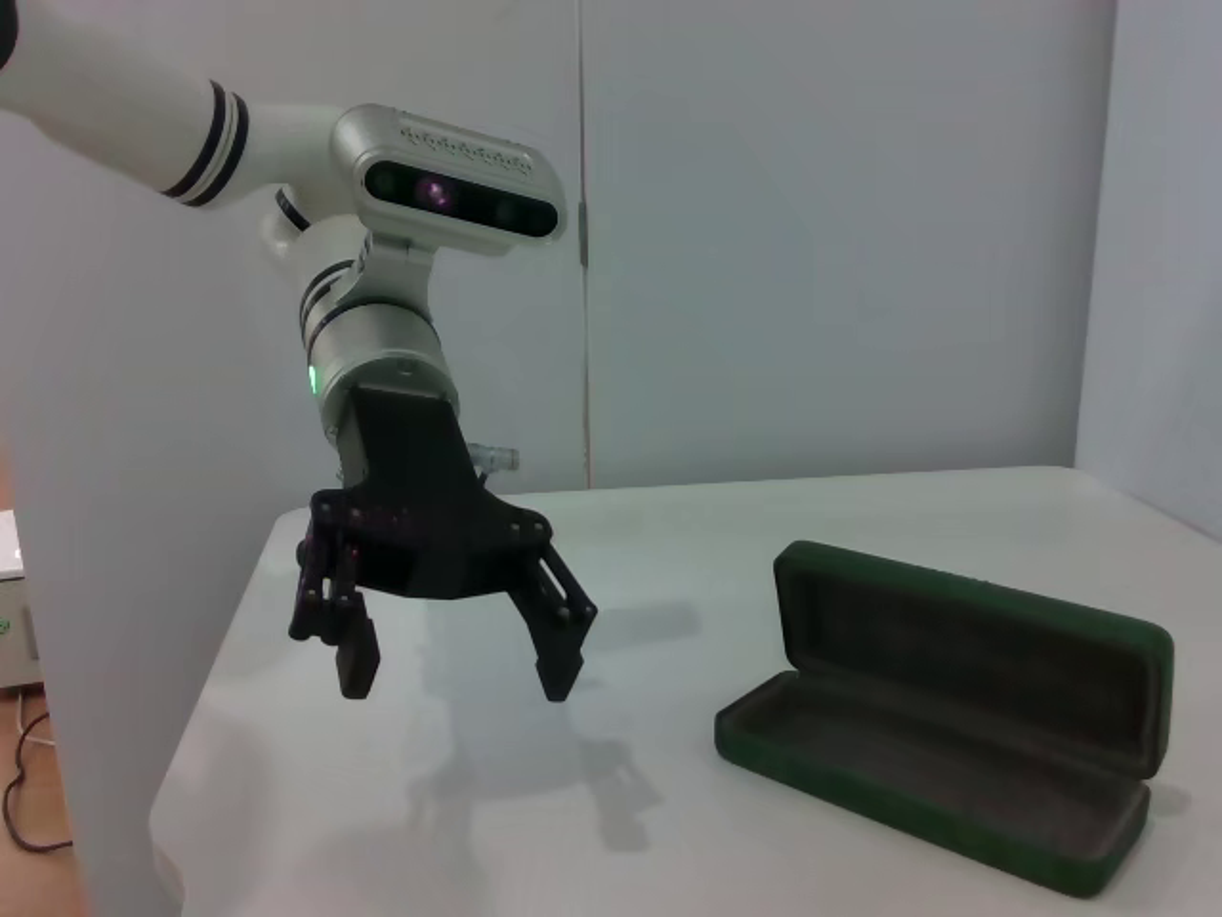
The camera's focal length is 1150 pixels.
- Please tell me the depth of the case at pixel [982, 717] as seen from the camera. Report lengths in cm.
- 50.2 centimetres.
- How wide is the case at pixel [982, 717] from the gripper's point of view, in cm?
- 10.7 centimetres.
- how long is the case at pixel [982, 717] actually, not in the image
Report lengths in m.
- 0.166 metres.
